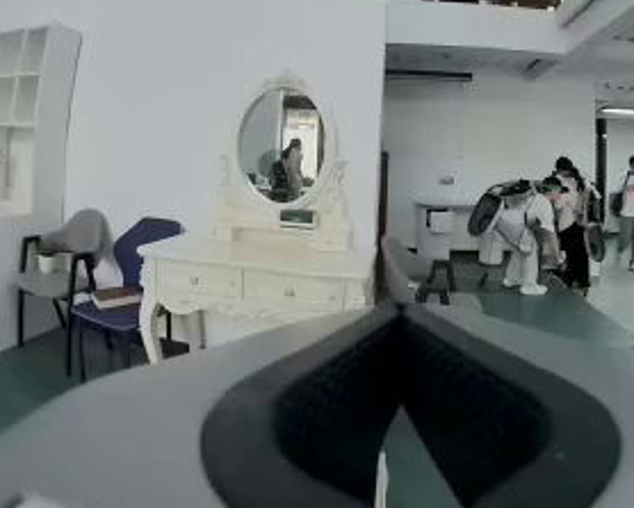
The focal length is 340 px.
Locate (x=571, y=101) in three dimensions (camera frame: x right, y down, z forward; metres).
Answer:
(3.348, -1.865, 3.399)

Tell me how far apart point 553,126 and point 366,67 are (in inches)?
140.23

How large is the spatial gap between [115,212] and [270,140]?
106.1 cm

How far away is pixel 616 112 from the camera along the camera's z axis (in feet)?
11.687

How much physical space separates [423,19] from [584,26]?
1517 millimetres

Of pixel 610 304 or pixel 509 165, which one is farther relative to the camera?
pixel 509 165

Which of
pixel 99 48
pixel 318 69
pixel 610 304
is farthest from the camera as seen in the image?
pixel 610 304

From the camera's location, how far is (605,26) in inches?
63.76

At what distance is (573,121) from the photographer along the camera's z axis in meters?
3.466

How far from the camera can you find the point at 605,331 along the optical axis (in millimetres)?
2058

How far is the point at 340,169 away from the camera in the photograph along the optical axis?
1599 mm

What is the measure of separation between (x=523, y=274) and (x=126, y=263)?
10.314 feet

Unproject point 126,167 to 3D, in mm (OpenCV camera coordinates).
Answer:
(-1110, -435, 1899)

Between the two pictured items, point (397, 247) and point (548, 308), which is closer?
point (397, 247)

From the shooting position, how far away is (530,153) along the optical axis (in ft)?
12.062

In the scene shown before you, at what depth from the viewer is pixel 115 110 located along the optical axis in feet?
6.041

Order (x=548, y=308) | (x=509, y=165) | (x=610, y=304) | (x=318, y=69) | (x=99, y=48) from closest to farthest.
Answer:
(x=318, y=69) → (x=99, y=48) → (x=548, y=308) → (x=610, y=304) → (x=509, y=165)

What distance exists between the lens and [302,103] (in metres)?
1.578

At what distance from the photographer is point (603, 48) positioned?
2232 mm

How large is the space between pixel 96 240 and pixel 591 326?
3317 mm

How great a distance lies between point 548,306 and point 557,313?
0.514 ft

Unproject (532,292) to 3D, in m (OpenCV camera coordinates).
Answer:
(1.977, 0.473, 2.915)

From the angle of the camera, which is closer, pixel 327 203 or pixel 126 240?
pixel 327 203
